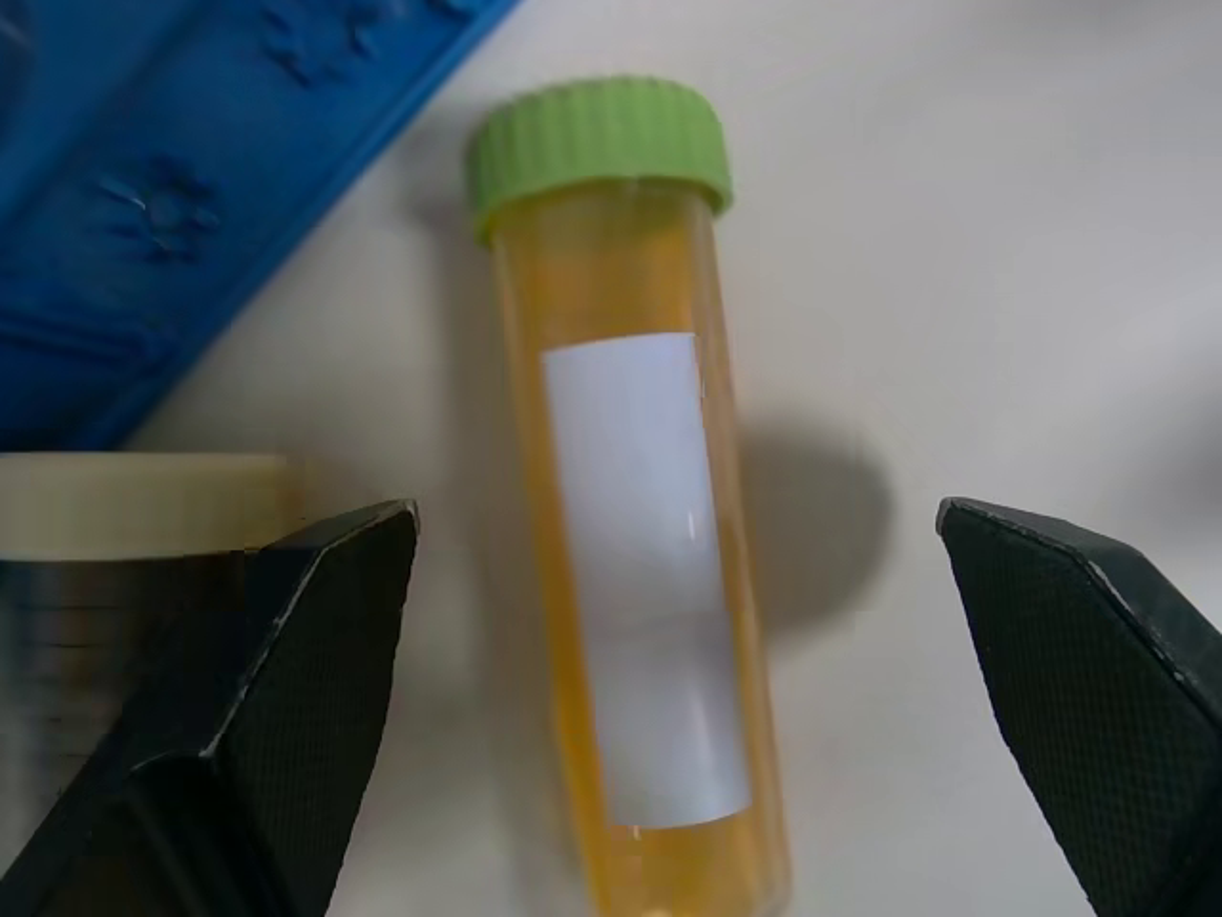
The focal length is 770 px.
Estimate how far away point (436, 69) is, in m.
0.111
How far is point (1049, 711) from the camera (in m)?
0.078
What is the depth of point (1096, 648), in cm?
7.0
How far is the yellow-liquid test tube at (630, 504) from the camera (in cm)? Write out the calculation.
Physical span ≈ 2.7 cm
Edges: (533, 520), (739, 488)
Span in pixels = √((739 - 533)² + (520 - 488)²) = 208 px
Depth = focal length · physical span / span in pixels = 770 · 2.7 / 208 = 10.0 cm
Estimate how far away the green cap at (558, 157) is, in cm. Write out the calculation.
Physical span ≈ 3.4 cm
Edges: (469, 168), (723, 137)
Span in pixels = √((723 - 469)² + (168 - 137)²) = 256 px
Depth = focal length · physical span / span in pixels = 770 · 3.4 / 256 = 10.2 cm
